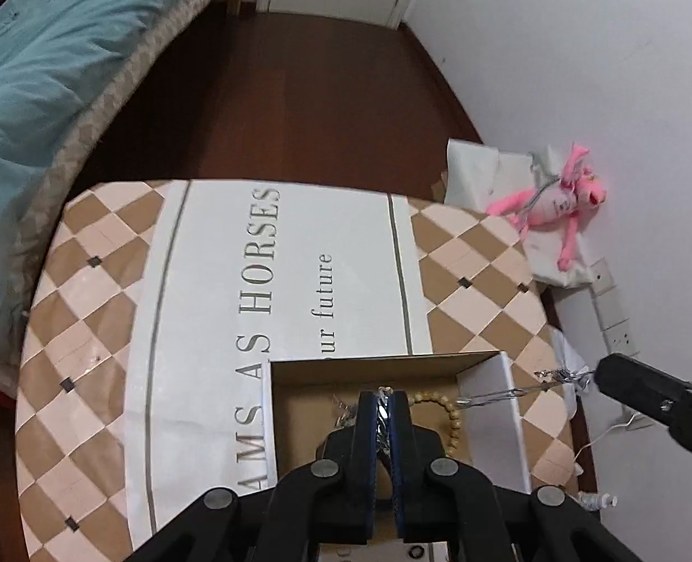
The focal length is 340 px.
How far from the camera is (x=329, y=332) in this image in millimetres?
294

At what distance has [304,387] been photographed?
0.263 meters

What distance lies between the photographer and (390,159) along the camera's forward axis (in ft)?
3.645

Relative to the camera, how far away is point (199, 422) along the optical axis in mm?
233

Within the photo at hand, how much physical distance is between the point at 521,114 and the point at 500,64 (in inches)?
10.53

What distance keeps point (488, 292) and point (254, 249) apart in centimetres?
25.2

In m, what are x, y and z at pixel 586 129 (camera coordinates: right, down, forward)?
(0.640, -0.439, 0.702)

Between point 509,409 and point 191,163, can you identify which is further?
point 191,163

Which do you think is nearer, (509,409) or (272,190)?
(509,409)

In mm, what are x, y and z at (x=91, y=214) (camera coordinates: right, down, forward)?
(-277, -78, 292)

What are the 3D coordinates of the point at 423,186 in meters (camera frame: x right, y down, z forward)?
(0.251, -0.318, 1.086)

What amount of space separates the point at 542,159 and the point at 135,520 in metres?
1.134

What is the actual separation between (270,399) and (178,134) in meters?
1.088

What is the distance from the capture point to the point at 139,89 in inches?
41.24

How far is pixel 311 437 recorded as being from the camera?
246 millimetres

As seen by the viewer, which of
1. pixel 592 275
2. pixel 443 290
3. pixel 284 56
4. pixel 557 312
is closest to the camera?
pixel 443 290

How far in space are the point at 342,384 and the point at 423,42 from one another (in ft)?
6.741

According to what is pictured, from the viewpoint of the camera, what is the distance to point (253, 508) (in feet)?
0.219

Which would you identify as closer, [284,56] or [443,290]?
[443,290]

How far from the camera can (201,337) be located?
26.6 centimetres

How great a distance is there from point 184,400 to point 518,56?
134.3 centimetres

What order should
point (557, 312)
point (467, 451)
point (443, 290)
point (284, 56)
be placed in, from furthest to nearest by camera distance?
point (284, 56), point (557, 312), point (443, 290), point (467, 451)

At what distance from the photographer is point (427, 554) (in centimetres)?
21.3
